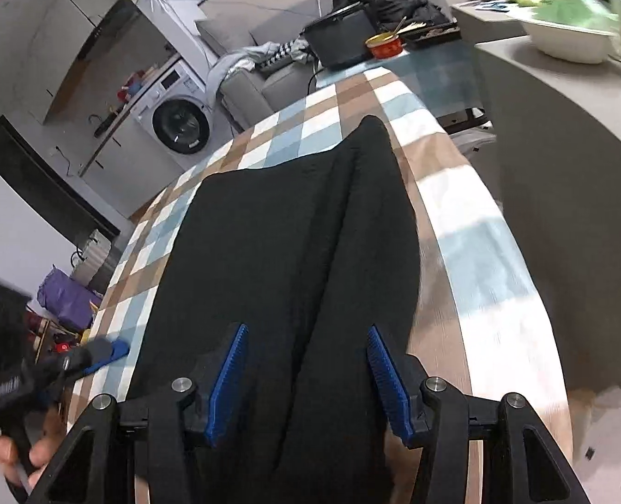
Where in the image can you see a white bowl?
[571,39]

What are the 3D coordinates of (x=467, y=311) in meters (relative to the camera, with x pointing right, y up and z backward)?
(0.093, -0.035, -0.145)

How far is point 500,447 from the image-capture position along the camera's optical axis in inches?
1.92

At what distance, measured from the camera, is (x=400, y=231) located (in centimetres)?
18.4

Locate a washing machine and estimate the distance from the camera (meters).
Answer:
[178, 118], 2.067 meters

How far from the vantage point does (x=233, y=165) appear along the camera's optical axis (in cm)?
49.0

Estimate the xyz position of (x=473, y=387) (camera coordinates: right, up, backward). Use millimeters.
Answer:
(86, -70, -118)

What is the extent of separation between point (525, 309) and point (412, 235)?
0.09 metres

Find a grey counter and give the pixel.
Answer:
(571, 136)

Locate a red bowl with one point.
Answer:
[384, 45]

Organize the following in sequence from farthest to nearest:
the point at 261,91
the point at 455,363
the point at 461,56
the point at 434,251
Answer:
1. the point at 261,91
2. the point at 461,56
3. the point at 434,251
4. the point at 455,363

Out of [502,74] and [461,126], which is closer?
[502,74]

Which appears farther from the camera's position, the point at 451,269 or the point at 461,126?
the point at 461,126

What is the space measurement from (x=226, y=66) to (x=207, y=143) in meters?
0.84

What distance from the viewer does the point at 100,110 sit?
2.26 meters

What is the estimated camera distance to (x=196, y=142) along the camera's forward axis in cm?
213.8

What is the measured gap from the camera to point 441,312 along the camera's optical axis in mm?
154

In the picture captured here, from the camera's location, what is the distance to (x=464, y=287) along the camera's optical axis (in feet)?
0.51

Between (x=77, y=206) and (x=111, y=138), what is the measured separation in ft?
3.37

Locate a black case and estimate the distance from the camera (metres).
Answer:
(340,42), 0.836 metres

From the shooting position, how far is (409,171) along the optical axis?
0.24 m

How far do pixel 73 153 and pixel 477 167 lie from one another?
3962mm
